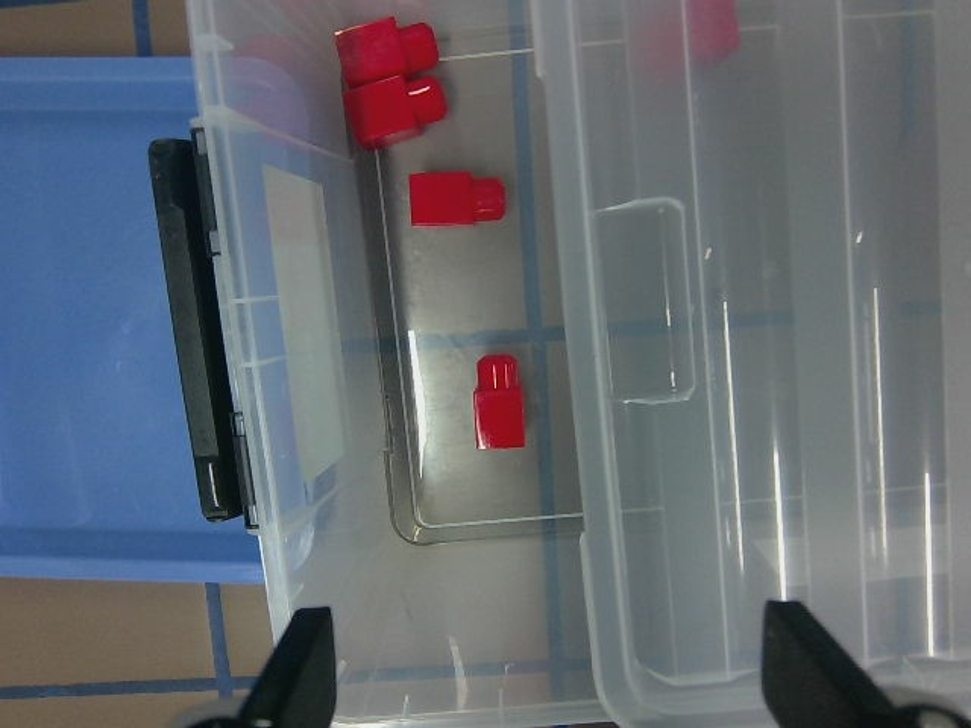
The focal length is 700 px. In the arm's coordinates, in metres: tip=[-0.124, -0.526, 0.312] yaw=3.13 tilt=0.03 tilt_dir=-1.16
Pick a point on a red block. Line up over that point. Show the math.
Red block: at (496, 401)
Where the gripper would land: (518, 419)
Error right in the image ≈ -0.013 m
Error up in the image ≈ 0.012 m
Image right, in the arm's axes = (cos(yaw), sin(yaw)) = (cos(3.13), sin(3.13)) = (-1.000, 0.012)
Image up, in the arm's axes = (-sin(yaw), cos(yaw)) = (-0.012, -1.000)
Move = error right * image right + error up * image up = -0.013 * (-1.000, 0.012) + 0.012 * (-0.012, -1.000) = (0.013, -0.012) m
Target = tip + move = (-0.124, -0.526) + (0.013, -0.012) = (-0.111, -0.538) m
Distance to move = sqrt(0.013^2 + (-0.012)^2) = 0.018 m
Lined up to begin with (within 0.02 m)? 0.018 < 0.02, so yes
